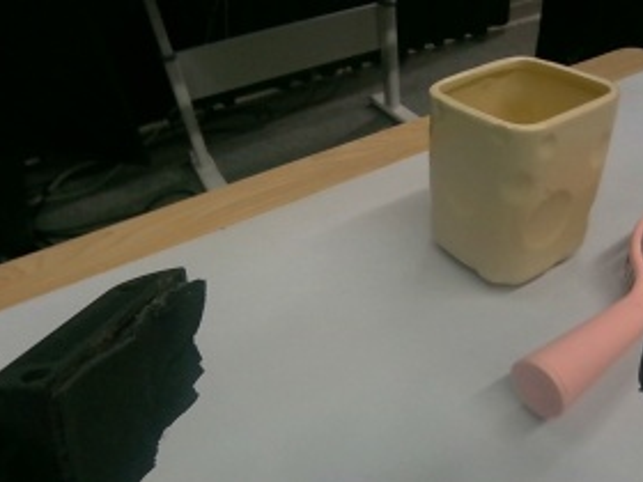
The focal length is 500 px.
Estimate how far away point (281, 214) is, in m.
0.400
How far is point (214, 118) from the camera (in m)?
2.045
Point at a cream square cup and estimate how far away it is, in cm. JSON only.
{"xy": [524, 152], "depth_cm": 24.8}
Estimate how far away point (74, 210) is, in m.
1.609
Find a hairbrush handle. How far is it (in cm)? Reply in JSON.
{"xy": [559, 370], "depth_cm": 22.5}
